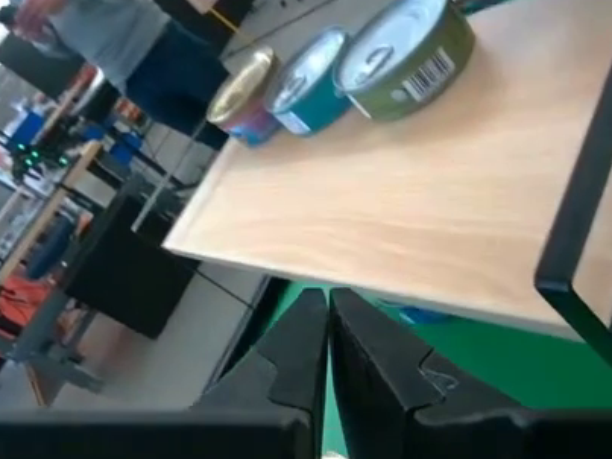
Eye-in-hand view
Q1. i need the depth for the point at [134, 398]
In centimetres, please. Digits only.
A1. 251.1

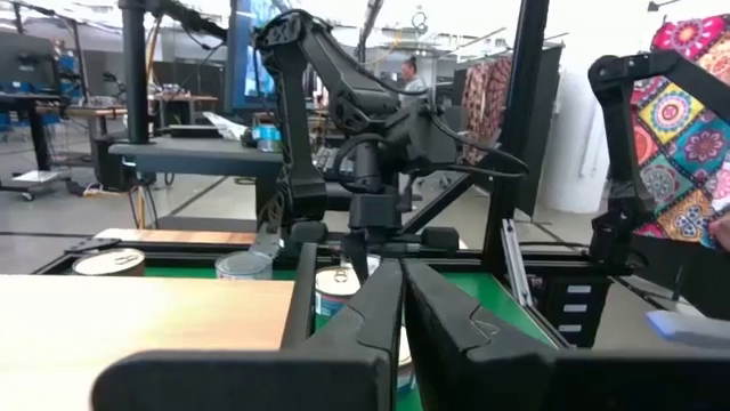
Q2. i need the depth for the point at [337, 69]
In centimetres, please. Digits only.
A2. 46.8

